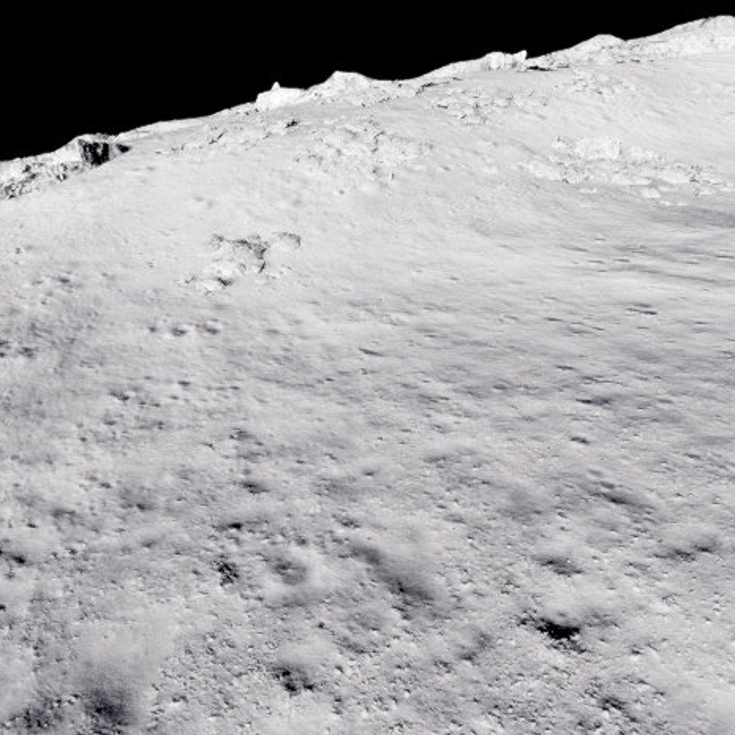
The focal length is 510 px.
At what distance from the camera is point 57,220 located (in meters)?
28.1

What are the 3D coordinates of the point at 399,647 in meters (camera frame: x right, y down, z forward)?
(0.45, 3.75, 6.92)

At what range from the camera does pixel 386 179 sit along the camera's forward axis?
26823 millimetres

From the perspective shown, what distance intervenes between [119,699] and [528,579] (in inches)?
226

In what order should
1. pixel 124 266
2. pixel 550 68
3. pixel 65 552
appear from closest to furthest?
pixel 65 552, pixel 124 266, pixel 550 68

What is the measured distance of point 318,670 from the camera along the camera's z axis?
6.79 m

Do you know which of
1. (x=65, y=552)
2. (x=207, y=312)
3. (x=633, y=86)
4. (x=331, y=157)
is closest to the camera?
(x=65, y=552)

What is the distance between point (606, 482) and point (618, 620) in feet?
9.13

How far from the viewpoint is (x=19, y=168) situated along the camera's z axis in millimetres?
32602

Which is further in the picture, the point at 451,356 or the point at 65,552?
the point at 451,356

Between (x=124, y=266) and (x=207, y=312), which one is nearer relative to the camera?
(x=207, y=312)

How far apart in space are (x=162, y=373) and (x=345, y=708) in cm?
1132

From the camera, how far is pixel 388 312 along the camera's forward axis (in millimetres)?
17492

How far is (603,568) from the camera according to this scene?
24.8 feet

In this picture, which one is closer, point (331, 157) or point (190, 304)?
point (190, 304)

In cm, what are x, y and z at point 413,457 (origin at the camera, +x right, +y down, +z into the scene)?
(98, 185, 1052)

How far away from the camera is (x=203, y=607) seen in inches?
312

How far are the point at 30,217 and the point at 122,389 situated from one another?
20768 millimetres

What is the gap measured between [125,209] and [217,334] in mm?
15387

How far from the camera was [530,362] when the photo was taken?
1328cm

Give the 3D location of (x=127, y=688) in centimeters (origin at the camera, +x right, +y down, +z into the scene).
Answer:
(-312, 418, 696)

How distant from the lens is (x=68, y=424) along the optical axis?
13304 mm

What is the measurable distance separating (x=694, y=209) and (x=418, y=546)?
2312 cm
